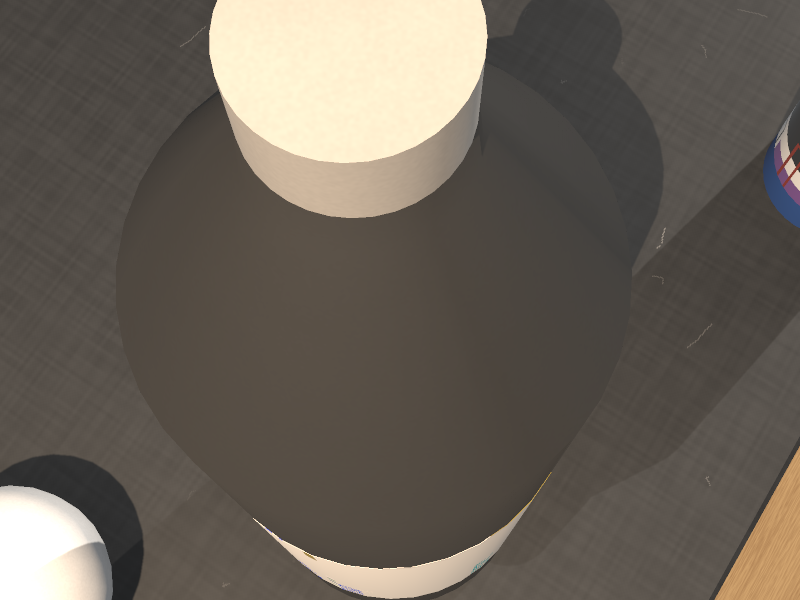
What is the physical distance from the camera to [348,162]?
0.12 metres

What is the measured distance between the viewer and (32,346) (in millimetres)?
442

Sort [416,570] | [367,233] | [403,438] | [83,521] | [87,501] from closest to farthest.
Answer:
[367,233]
[403,438]
[416,570]
[83,521]
[87,501]

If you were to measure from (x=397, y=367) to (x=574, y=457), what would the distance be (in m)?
0.28

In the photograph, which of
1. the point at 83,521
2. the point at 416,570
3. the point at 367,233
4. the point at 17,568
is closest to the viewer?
the point at 367,233

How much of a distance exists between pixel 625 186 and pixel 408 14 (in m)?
0.34

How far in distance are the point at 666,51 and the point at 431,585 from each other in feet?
0.80

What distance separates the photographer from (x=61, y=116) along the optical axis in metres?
0.47

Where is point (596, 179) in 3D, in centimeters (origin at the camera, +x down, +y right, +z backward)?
(-2.0, 3.3, -19.9)

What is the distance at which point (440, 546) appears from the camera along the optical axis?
0.770 ft

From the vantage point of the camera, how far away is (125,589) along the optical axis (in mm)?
416

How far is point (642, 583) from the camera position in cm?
41.4

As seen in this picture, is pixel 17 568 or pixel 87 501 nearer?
pixel 17 568

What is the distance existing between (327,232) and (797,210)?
1.108 feet

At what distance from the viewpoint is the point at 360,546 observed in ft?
0.72

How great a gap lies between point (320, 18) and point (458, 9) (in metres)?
0.01

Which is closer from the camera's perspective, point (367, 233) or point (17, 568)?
point (367, 233)

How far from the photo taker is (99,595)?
37.5 centimetres

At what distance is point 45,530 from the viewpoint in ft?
1.20

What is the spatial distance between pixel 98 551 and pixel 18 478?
6.4 cm

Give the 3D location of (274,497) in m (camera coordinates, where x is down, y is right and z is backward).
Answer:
(0.031, -0.020, -0.189)

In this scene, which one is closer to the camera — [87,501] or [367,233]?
[367,233]

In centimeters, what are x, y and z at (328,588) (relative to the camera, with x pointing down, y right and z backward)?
(10.0, -2.5, -41.5)
